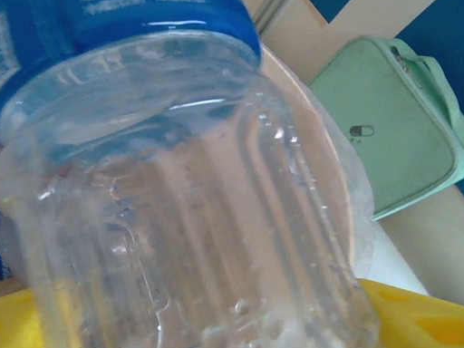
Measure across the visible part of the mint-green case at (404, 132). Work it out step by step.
Real size ≈ 24.9 cm
Edges: (357, 38), (434, 192)
Size in the image = √((434 − 357)² + (192 − 38)²) = 172 px
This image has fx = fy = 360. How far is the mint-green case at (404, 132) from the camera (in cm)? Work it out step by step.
Distance = focal length × real size ÷ size in the image = 360 × 24.9 ÷ 172 = 52.1 cm
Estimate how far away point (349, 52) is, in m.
0.550
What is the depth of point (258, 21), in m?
0.798
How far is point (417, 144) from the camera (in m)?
0.494
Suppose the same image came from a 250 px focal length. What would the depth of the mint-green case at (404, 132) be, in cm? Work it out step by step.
Distance = focal length × real size ÷ size in the image = 250 × 24.9 ÷ 172 = 36.2 cm
